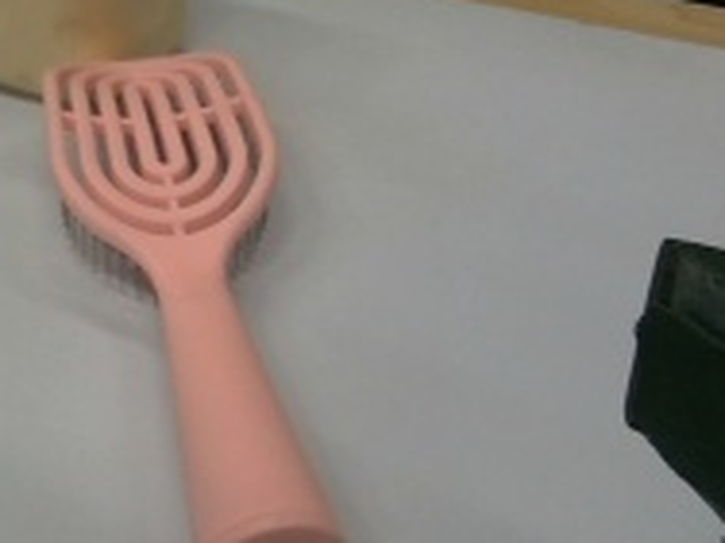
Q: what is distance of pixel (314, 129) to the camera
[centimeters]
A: 33.6 centimeters or so.
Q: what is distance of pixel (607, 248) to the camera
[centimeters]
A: 29.6 centimeters or so.
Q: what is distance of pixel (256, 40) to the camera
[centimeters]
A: 38.8 centimeters or so.
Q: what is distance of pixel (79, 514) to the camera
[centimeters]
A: 19.8 centimeters or so.
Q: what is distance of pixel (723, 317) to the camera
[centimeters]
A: 8.7 centimeters or so.
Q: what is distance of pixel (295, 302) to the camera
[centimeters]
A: 26.1 centimeters or so.
